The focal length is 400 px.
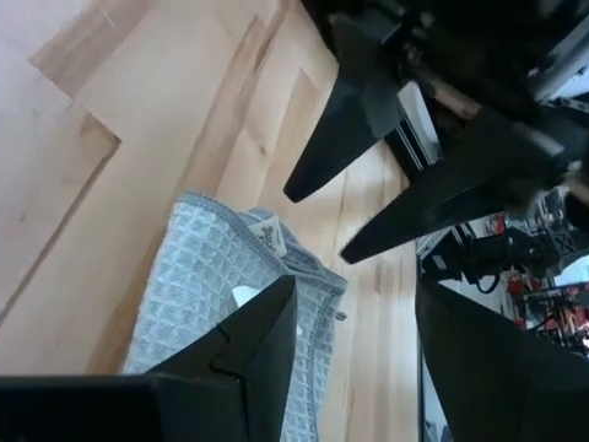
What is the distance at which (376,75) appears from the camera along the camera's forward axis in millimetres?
171

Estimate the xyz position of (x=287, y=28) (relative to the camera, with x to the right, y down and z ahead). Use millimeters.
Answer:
(-6, -170, 353)

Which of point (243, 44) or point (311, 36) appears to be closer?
point (243, 44)

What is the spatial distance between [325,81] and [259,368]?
368mm

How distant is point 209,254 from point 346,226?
20.6 cm

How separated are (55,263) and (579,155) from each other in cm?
18.7

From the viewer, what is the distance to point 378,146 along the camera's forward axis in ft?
1.582

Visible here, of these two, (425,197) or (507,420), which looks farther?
(425,197)

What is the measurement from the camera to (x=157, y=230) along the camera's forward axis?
18.9cm

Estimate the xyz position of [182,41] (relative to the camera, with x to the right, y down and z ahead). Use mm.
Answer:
(-65, -104, 234)

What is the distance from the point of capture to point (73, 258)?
15.4cm

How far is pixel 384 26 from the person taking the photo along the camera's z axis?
166 mm

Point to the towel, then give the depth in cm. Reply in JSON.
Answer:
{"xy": [201, 295], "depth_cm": 16.0}

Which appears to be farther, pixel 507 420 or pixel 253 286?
pixel 253 286

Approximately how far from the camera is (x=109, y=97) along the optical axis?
18.5 cm

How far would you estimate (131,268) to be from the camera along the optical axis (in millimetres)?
173

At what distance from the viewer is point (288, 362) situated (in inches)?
3.67

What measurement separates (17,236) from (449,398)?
14.4cm
